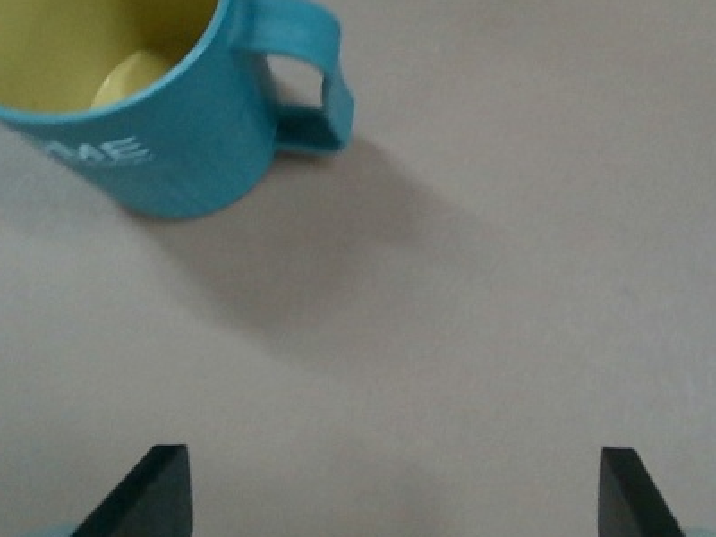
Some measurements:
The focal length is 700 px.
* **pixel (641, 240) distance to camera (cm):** 25.1
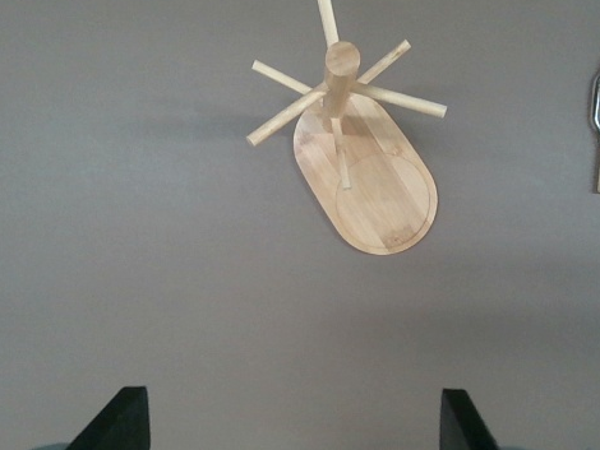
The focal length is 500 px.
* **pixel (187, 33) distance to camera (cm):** 63.1
